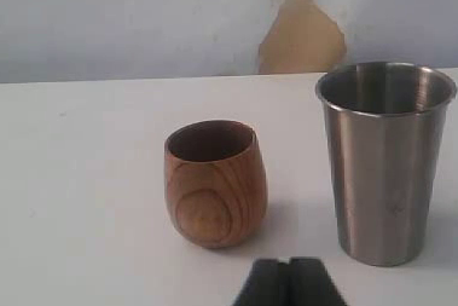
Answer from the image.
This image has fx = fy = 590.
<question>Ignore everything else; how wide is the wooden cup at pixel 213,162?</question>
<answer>6.9 centimetres.</answer>
